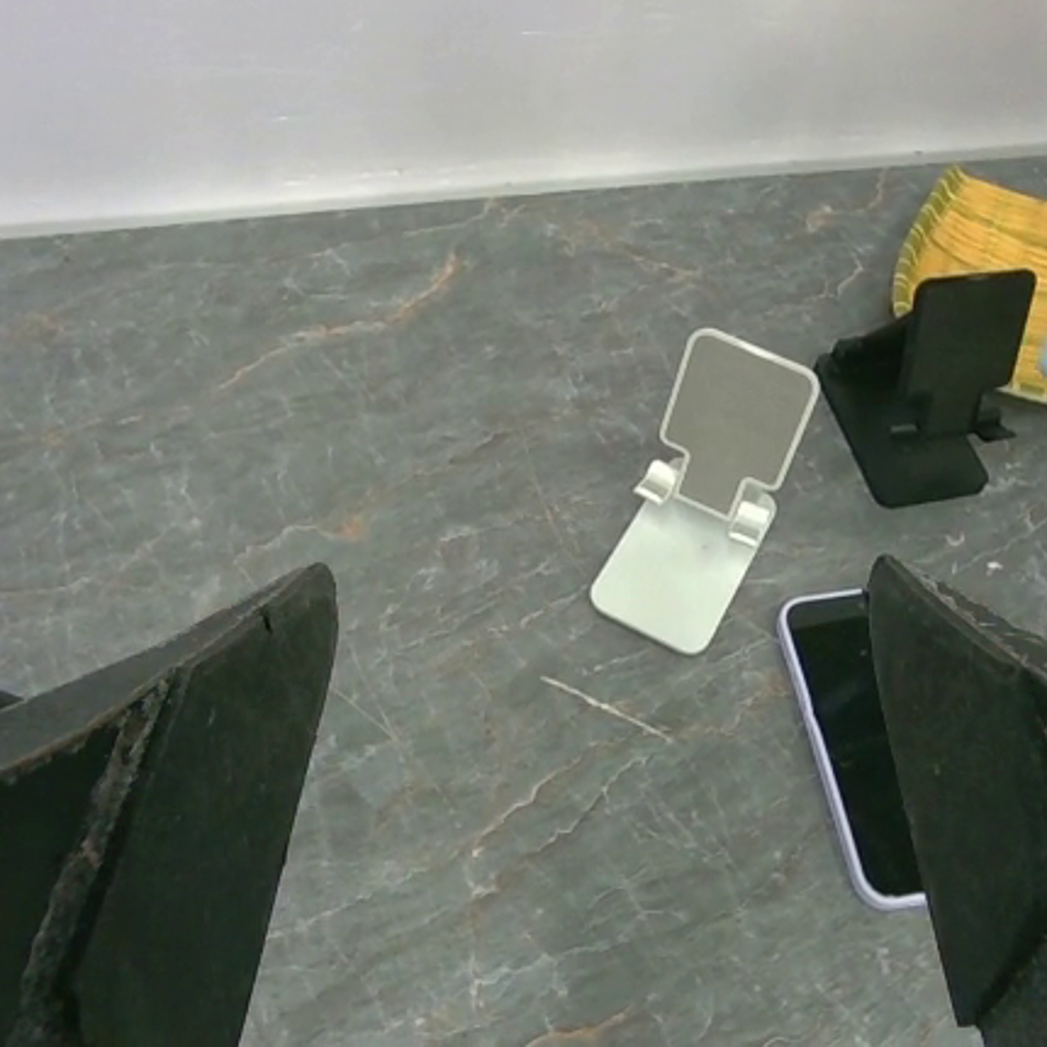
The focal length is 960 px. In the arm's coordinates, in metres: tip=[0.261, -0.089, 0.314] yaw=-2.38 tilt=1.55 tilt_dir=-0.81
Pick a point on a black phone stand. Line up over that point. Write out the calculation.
Black phone stand: at (904, 388)
Where the gripper would land: (556, 974)
Error right in the image: about 0.171 m
Error up in the image: about 0.264 m
Image right, in the arm's axes = (cos(yaw), sin(yaw)) = (cos(-2.38), sin(-2.38)) = (-0.724, -0.690)
Image up, in the arm's axes = (-sin(yaw), cos(yaw)) = (0.690, -0.724)
Move = error right * image right + error up * image up = 0.171 * (-0.724, -0.690) + 0.264 * (0.690, -0.724) = (0.058, -0.309) m
New position = tip + move = (0.261, -0.089) + (0.058, -0.309) = (0.319, -0.398) m
Distance to move = sqrt(0.058^2 + (-0.309)^2) = 0.314 m
Lined up before the move (within 0.02 m)? 0.314 >= 0.02, so no
